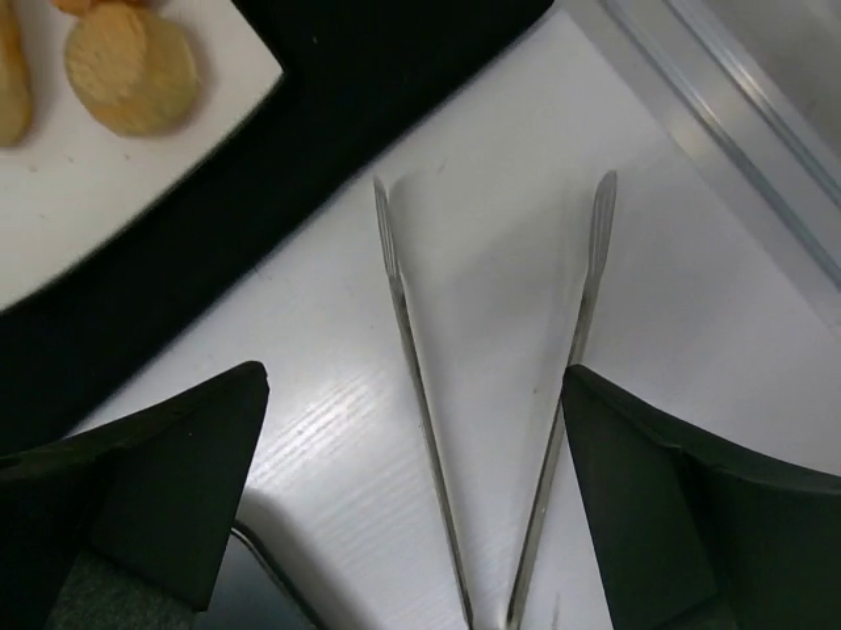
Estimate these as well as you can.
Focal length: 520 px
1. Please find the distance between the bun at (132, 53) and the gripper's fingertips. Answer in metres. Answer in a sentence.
The Euclidean distance from the gripper fingertips to the bun at (132, 53) is 0.231 metres.
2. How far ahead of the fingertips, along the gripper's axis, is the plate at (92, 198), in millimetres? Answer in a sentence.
The approach depth from the fingertips to the plate at (92, 198) is about 151 millimetres.
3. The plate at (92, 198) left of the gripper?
yes
